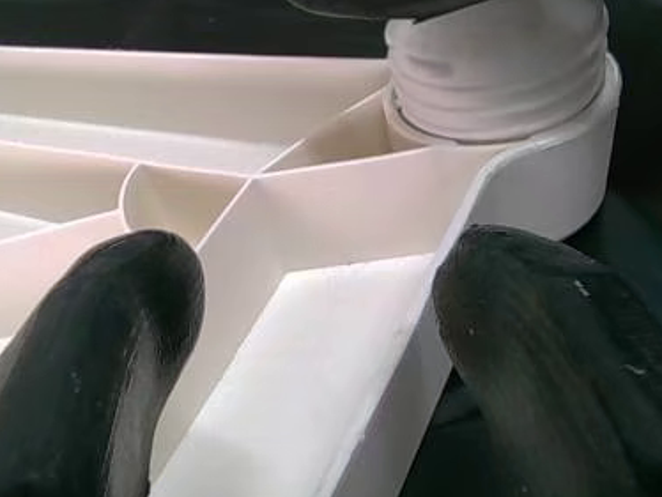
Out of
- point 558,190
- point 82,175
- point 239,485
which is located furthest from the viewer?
point 82,175

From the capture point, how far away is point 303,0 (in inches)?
5.56

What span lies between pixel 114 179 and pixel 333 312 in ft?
0.24

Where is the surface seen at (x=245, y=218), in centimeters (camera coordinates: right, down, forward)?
(-2.0, -0.7, 16.7)

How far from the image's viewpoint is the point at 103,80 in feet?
0.78

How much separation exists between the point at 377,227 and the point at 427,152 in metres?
0.02

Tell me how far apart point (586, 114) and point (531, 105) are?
0.01 metres

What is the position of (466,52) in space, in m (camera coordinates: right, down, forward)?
(0.027, -0.039, 0.149)

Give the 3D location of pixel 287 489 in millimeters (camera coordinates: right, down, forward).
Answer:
(-8, 43, 133)

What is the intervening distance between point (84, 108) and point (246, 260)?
0.12m

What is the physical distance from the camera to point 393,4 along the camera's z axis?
13.3 centimetres

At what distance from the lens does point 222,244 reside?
0.16 metres

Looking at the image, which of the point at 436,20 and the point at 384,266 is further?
the point at 384,266

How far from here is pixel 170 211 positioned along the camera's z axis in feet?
0.64

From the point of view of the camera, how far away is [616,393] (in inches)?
2.57

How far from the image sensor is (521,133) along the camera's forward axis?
15.9cm

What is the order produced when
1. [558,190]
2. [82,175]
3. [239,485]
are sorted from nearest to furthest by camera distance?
1. [239,485]
2. [558,190]
3. [82,175]

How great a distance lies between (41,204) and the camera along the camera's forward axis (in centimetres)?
21.5

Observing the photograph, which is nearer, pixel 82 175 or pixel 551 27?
pixel 551 27

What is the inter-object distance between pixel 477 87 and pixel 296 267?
0.06 m

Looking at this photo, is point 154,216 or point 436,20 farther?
point 154,216

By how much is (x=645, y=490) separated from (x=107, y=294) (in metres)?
0.05

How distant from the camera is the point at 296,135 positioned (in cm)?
21.3
